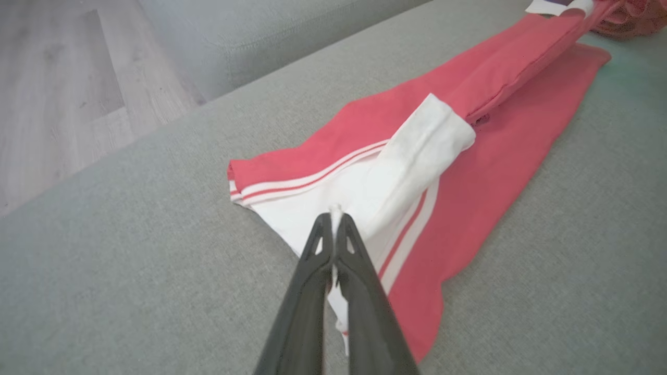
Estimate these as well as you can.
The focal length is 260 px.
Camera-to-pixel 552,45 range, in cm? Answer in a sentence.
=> That's 22.0 centimeters.
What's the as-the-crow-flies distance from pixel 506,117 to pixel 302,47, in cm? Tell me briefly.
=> Straight line: 40.9 centimeters.
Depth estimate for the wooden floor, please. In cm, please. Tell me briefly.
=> Estimated at 108.1 centimeters.
